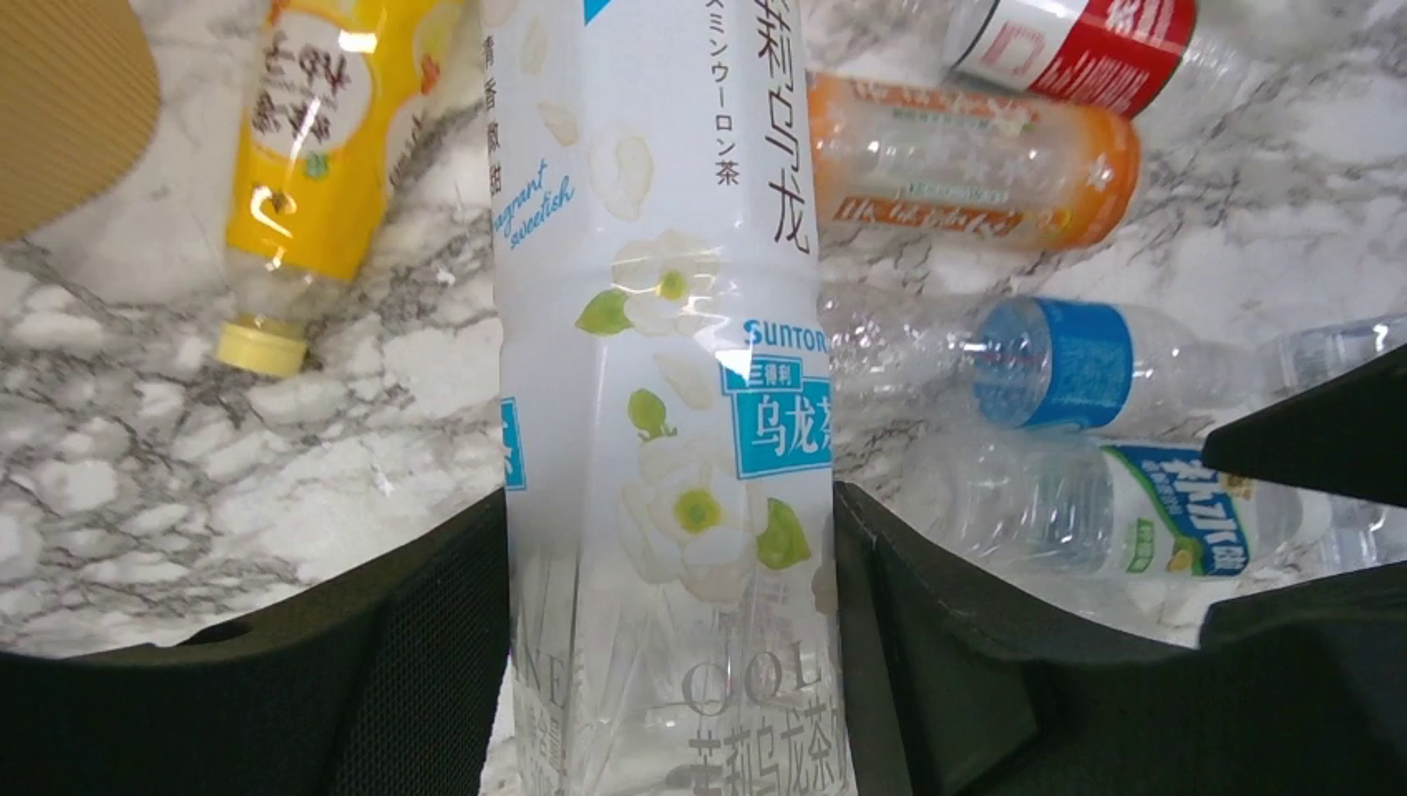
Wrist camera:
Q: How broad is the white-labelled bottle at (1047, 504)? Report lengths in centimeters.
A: 5.7
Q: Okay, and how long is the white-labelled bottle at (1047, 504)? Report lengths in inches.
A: 7.9
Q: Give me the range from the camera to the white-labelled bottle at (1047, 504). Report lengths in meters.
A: 0.296
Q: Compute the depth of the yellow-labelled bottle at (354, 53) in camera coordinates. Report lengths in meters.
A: 0.271
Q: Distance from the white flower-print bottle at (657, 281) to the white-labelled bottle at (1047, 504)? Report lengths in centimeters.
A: 24.4
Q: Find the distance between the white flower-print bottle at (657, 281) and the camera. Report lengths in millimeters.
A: 110
